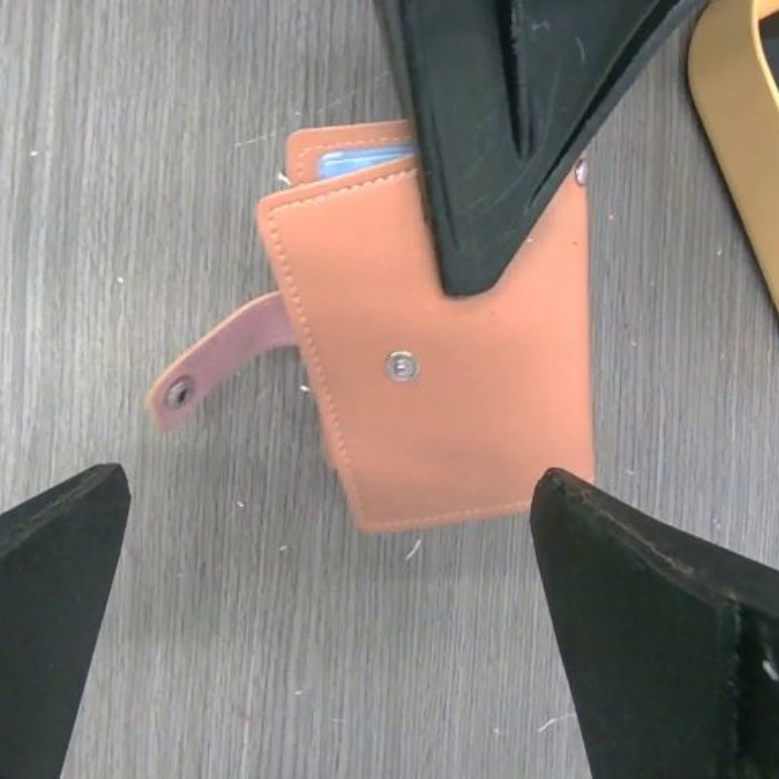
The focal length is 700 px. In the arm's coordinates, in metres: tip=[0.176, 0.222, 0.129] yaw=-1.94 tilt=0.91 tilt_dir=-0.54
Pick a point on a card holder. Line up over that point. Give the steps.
Card holder: at (451, 391)
Spot straight below the gripper: (260, 452)
Error right in the image ≈ 0.041 m
Error up in the image ≈ 0.020 m
Image right, in the arm's axes = (cos(yaw), sin(yaw)) = (cos(-1.94), sin(-1.94)) = (-0.361, -0.933)
Image up, in the arm's axes = (-sin(yaw), cos(yaw)) = (0.933, -0.361)
Move = error right · image right + error up · image up = 0.041 · (-0.361, -0.933) + 0.020 · (0.933, -0.361) = (0.004, -0.045) m
Goal = tip + move = (0.176, 0.222) + (0.004, -0.045) = (0.180, 0.177) m
Length of the move = √(0.004² + (-0.045)²) = 0.045 m
Lined up before the move (within 0.02 m)? 0.045 ≥ 0.02, so no
